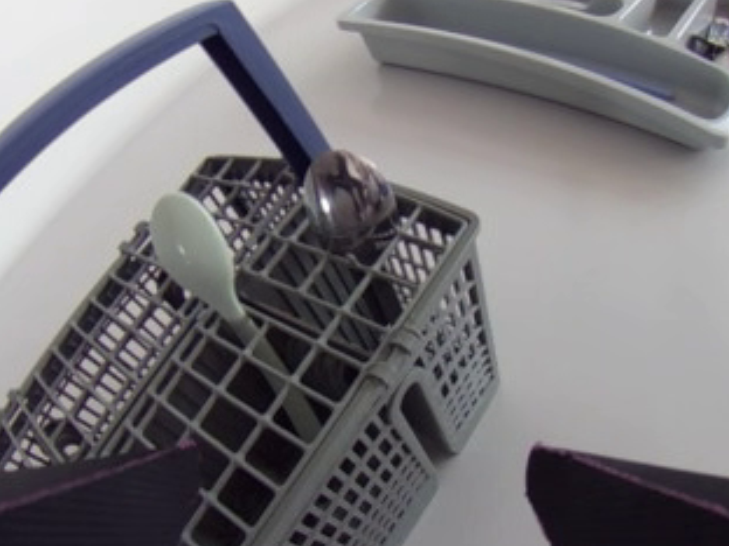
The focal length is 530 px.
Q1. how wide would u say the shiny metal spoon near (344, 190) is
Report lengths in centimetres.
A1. Roughly 2.7 centimetres

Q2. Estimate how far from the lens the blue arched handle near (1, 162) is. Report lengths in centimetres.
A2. Roughly 10.8 centimetres

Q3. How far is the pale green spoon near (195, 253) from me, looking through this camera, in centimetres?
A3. Roughly 15.4 centimetres

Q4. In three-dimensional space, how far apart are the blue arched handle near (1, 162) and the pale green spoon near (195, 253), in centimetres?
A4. Roughly 6.5 centimetres

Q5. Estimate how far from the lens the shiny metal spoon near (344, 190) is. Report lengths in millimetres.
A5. Roughly 166 millimetres

